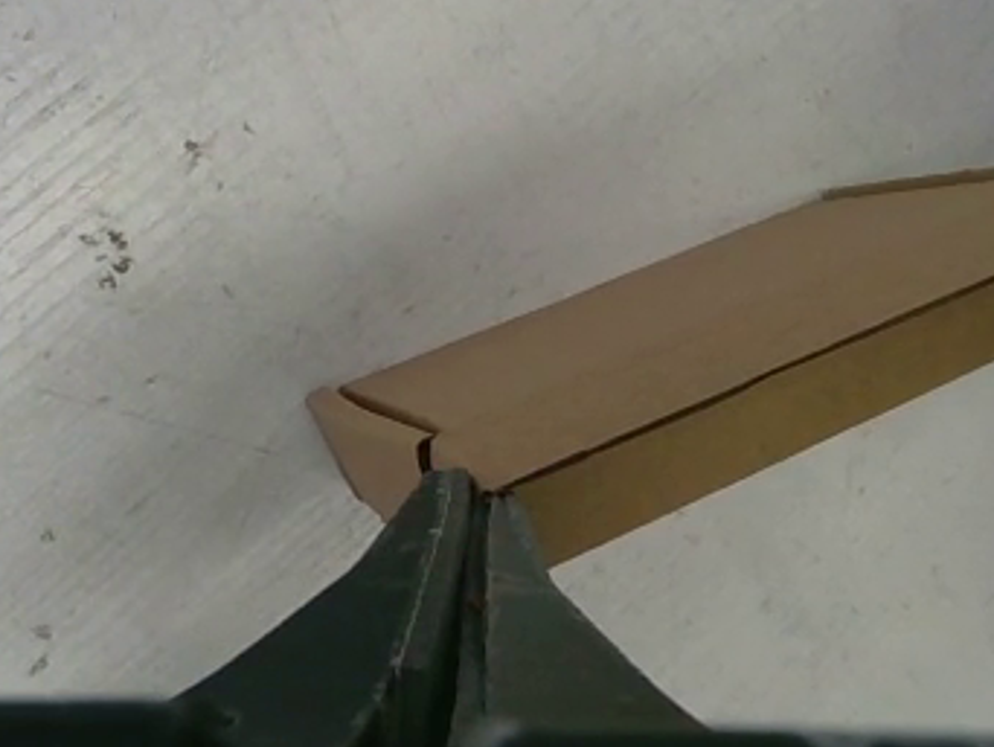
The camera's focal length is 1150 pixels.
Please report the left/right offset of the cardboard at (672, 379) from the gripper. 29 mm right
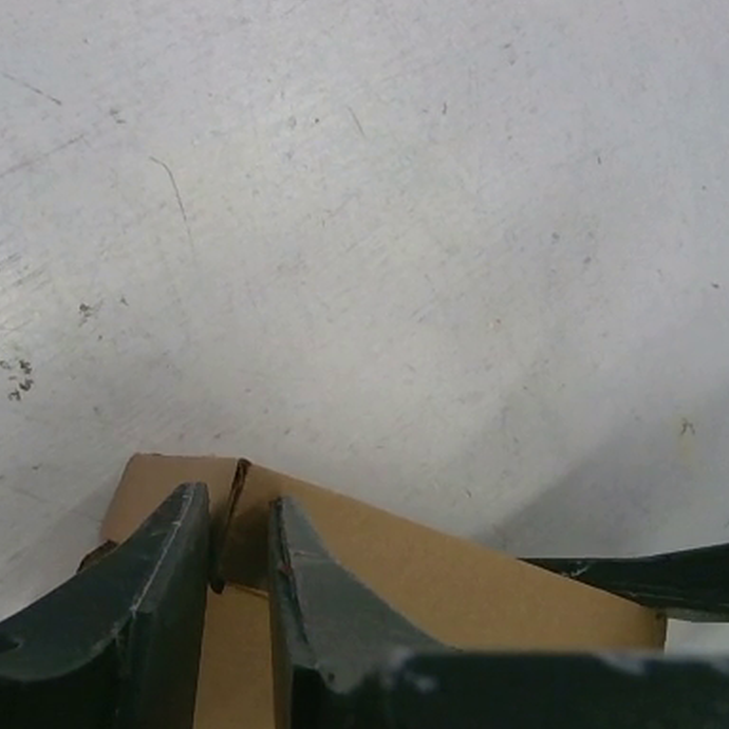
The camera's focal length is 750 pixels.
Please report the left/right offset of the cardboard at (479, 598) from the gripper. 54 mm right
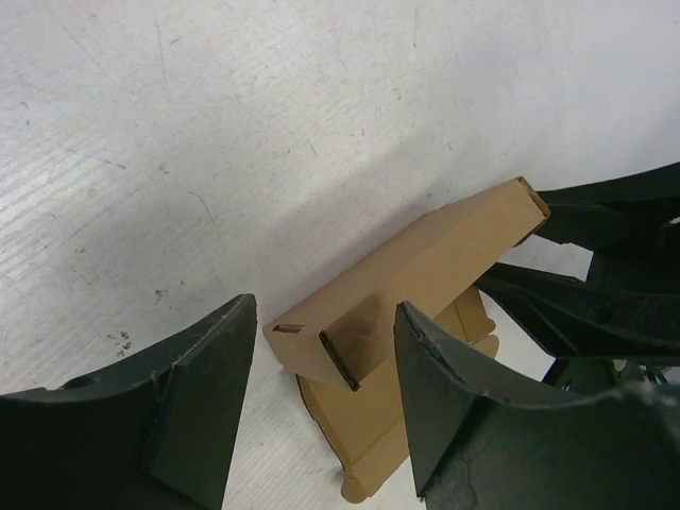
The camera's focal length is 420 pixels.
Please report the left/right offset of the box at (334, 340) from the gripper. 4 mm right
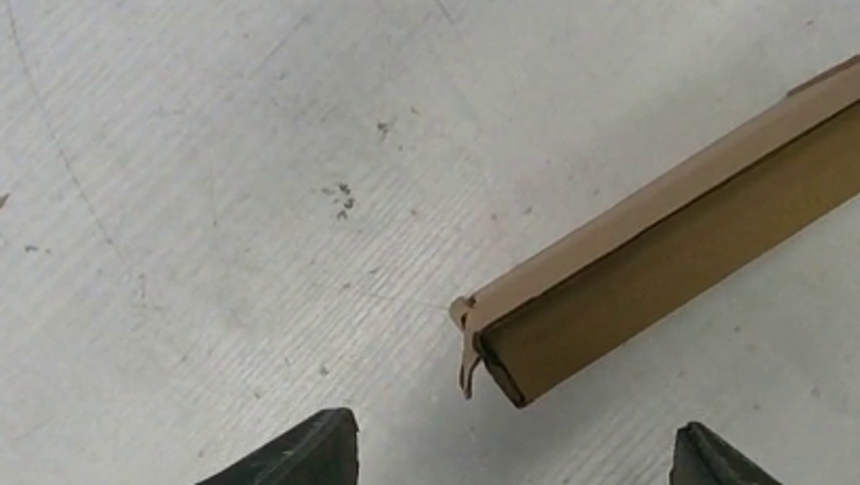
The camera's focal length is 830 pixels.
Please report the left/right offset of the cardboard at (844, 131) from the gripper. 73 mm right
